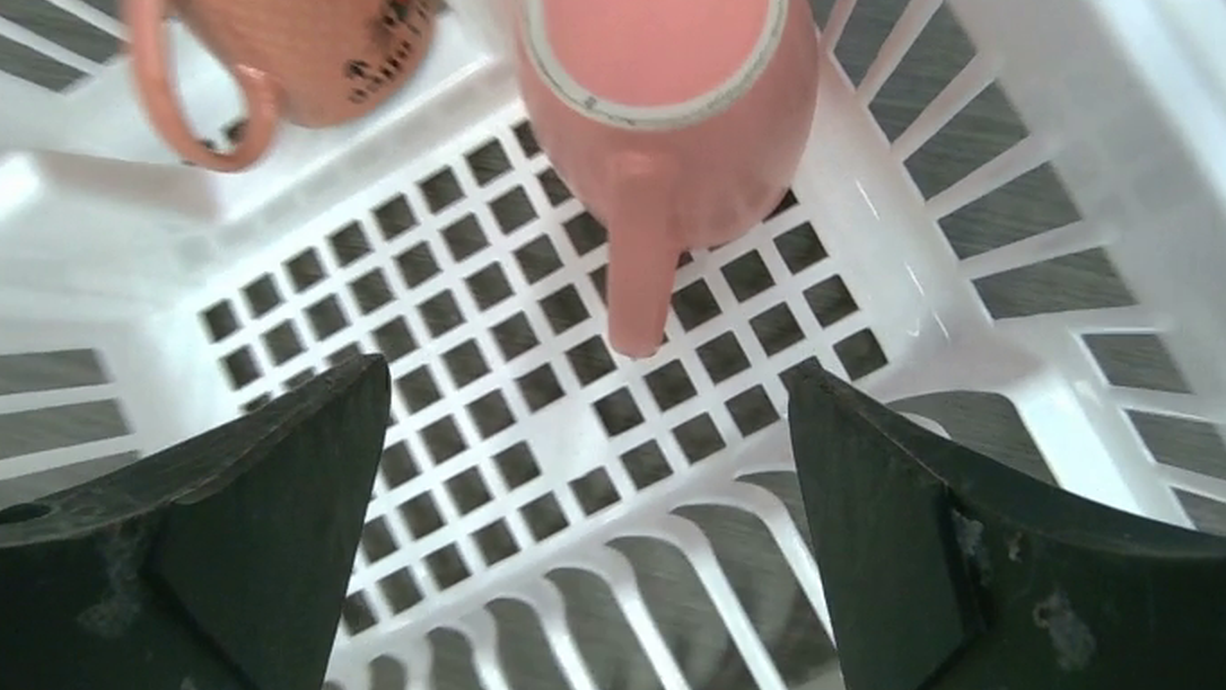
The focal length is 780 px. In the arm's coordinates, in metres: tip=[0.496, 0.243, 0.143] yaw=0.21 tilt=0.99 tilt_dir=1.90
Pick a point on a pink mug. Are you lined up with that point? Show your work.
Pink mug: at (670, 54)
Going straight down, the gripper lands at: (647, 375)
Offset right in the image ≈ 0.017 m
Offset up in the image ≈ 0.068 m
Image right, in the arm's axes = (cos(yaw), sin(yaw)) = (cos(0.21), sin(0.21)) = (0.978, 0.208)
Image up, in the arm's axes = (-sin(yaw), cos(yaw)) = (-0.208, 0.978)
Move = offset right × image right + offset up × image up = 0.017 × (0.978, 0.208) + 0.068 × (-0.208, 0.978) = (0.002, 0.070) m
Target = tip + move = (0.496, 0.243) + (0.002, 0.070) = (0.498, 0.313) m
Distance to move = √(0.002² + 0.070²) = 0.070 m
Lined up (within 0.02 m)? 0.070 ≥ 0.02, so no
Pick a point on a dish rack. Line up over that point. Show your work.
Dish rack: at (94, 293)
Going straight down, the gripper lands at: (647, 375)
Offset right in the image ≈ -0.186 m
Offset up in the image ≈ 0.026 m
Image right, in the arm's axes = (cos(yaw), sin(yaw)) = (cos(0.21), sin(0.21)) = (0.978, 0.208)
Image up, in the arm's axes = (-sin(yaw), cos(yaw)) = (-0.208, 0.978)
Move = offset right × image right + offset up × image up = -0.186 × (0.978, 0.208) + 0.026 × (-0.208, 0.978) = (-0.187, -0.013) m
Target = tip + move = (0.496, 0.243) + (-0.187, -0.013) = (0.309, 0.230) m
Distance to move = √((-0.187)² + (-0.013)²) = 0.187 m
Lined up to begin with (within 0.02 m)? 0.187 ≥ 0.02, so no
